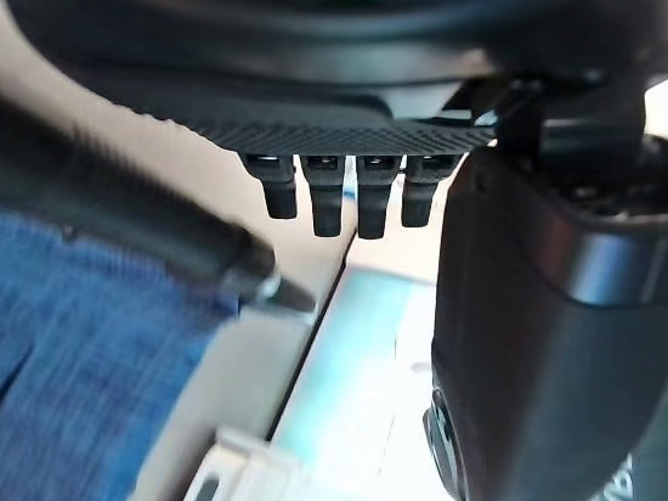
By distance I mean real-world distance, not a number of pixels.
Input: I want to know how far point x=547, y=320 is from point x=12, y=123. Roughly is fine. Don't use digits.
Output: Eleven centimetres.
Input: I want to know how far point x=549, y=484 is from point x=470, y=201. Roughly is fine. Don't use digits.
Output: Six centimetres.
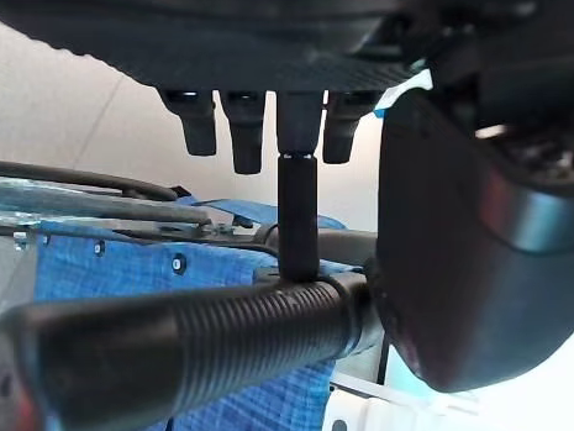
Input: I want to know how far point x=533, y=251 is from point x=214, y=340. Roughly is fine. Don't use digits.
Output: Six centimetres.
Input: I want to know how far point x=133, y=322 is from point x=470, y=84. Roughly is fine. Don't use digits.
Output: Seven centimetres.
